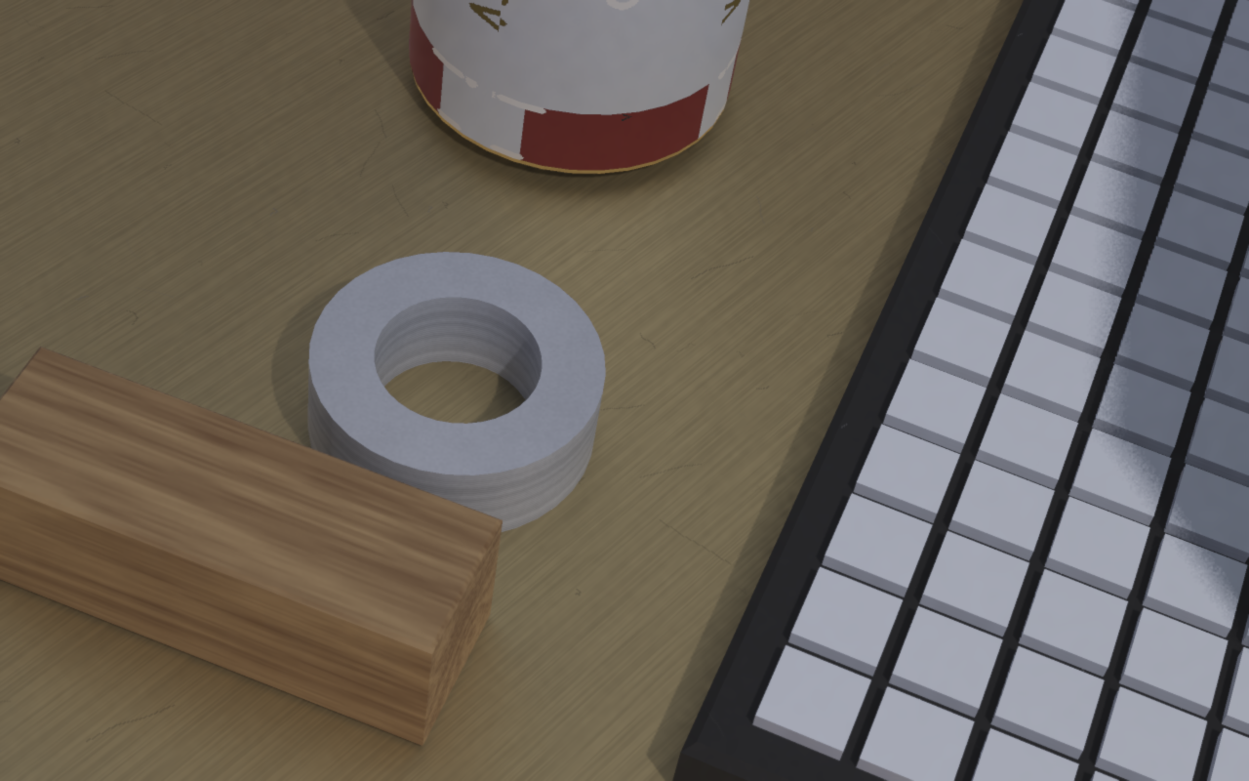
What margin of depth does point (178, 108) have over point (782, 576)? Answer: Roughly 8.0 centimetres
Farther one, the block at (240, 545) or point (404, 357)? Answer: Point (404, 357)
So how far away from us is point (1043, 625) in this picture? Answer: Roughly 38.6 centimetres
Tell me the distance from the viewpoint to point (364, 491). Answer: Roughly 37.0 centimetres
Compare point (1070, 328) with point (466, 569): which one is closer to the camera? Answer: Point (466, 569)
